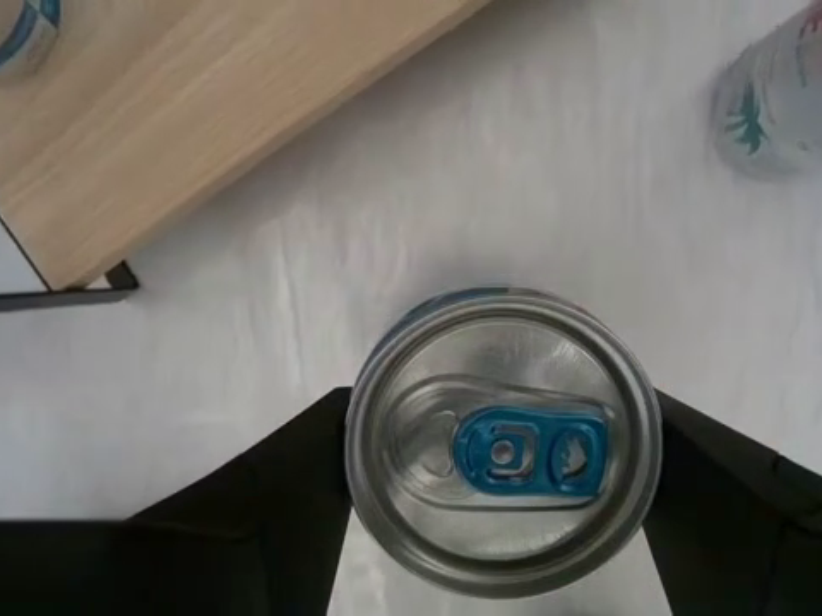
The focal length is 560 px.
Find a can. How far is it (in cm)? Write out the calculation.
Pixel: (504, 447)
Endpoints: (346, 443), (660, 443)
Size in the image = 660 - 346 = 314 px
Real size ≈ 4.8 cm
Depth = focal length * real size / size in the image = 560 * 4.8 / 314 = 8.6 cm
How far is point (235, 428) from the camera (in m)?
0.249
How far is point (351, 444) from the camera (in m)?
0.084
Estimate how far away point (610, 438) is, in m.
0.085
